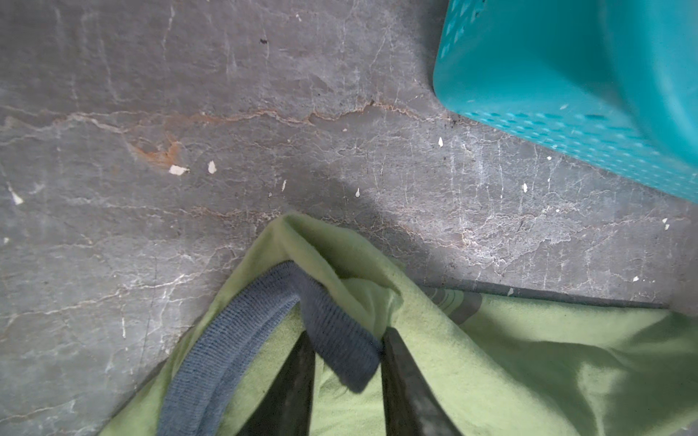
| the teal basket seen at <578, 75> sideways distance from gripper | right 2.1 inches |
| TCP line-up move for the green cloth seen at <539, 368> | right 5.0 inches, then down 2.9 inches |
| TCP approach distance the green cloth seen at <539, 368> | 1.5 inches |
